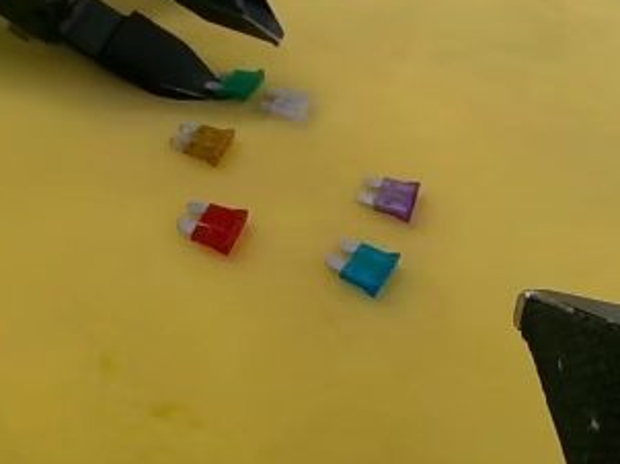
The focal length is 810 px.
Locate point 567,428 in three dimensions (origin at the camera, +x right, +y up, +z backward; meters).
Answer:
(0.029, -0.023, -0.100)

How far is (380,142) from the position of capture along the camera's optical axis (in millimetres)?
308

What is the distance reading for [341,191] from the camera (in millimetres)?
280

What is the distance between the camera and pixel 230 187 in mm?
267

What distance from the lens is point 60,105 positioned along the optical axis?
0.912ft

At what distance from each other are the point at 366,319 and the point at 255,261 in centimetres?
3.6

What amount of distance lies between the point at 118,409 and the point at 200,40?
0.19 meters

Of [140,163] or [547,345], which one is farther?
[140,163]

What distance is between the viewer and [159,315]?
218 millimetres

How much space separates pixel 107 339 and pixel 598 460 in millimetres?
142

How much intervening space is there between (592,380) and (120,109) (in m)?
0.22

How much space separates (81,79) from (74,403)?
14.6cm

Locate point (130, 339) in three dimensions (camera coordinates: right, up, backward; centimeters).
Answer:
(-4.7, -2.9, -21.0)

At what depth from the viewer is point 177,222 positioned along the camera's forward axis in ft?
0.81

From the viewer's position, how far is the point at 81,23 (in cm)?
29.6

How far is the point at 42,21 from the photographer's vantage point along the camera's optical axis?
284 mm

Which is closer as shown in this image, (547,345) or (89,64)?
(547,345)

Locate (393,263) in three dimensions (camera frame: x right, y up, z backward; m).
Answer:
(0.024, -0.010, -0.252)

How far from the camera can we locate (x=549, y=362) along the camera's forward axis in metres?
0.10

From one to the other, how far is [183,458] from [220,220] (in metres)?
0.08
